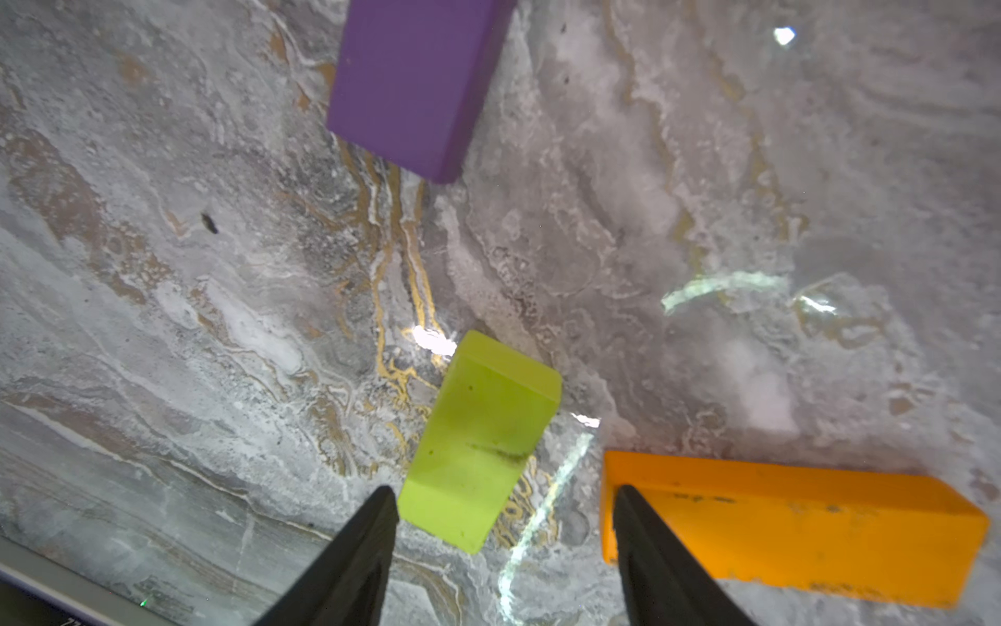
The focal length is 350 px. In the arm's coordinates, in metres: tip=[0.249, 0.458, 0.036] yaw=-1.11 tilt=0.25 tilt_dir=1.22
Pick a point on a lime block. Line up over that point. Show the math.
Lime block: at (483, 440)
Where the gripper would land: (506, 489)
Offset right in the image ≈ -0.006 m
Offset up in the image ≈ 0.014 m
Image right, in the arm's axes = (cos(yaw), sin(yaw)) = (cos(-1.11), sin(-1.11)) = (0.445, -0.896)
Image up, in the arm's axes = (-sin(yaw), cos(yaw)) = (0.896, 0.445)
Move = offset right × image right + offset up × image up = -0.006 × (0.445, -0.896) + 0.014 × (0.896, 0.445) = (0.010, 0.012) m
New position = tip + move = (0.249, 0.458) + (0.010, 0.012) = (0.259, 0.470) m
Length of the move = √(0.010² + 0.012²) = 0.016 m
Lined up to begin with (within 0.02 m)? 0.016 < 0.02, so yes
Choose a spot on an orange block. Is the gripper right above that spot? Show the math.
Orange block: at (784, 531)
Where the gripper would land: (506, 489)
Offset right in the image ≈ 0.073 m
Offset up in the image ≈ -0.003 m
Image right, in the arm's axes = (cos(yaw), sin(yaw)) = (cos(-1.11), sin(-1.11)) = (0.445, -0.896)
Image up, in the arm's axes = (-sin(yaw), cos(yaw)) = (0.896, 0.445)
Move = offset right × image right + offset up × image up = 0.073 × (0.445, -0.896) + (-0.003) × (0.896, 0.445) = (0.030, -0.067) m
New position = tip + move = (0.249, 0.458) + (0.030, -0.067) = (0.279, 0.391) m
Length of the move = √(0.030² + (-0.067)²) = 0.073 m
Lined up (within 0.02 m)? 0.073 ≥ 0.02, so no
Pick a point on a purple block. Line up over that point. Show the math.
Purple block: at (411, 81)
Where the gripper would land: (506, 489)
Offset right in the image ≈ -0.020 m
Offset up in the image ≈ 0.097 m
Image right, in the arm's axes = (cos(yaw), sin(yaw)) = (cos(-1.11), sin(-1.11)) = (0.445, -0.896)
Image up, in the arm's axes = (-sin(yaw), cos(yaw)) = (0.896, 0.445)
Move = offset right × image right + offset up × image up = -0.020 × (0.445, -0.896) + 0.097 × (0.896, 0.445) = (0.078, 0.061) m
New position = tip + move = (0.249, 0.458) + (0.078, 0.061) = (0.327, 0.519) m
Length of the move = √(0.078² + 0.061²) = 0.099 m
Lined up to begin with (within 0.02 m)? 0.099 ≥ 0.02, so no
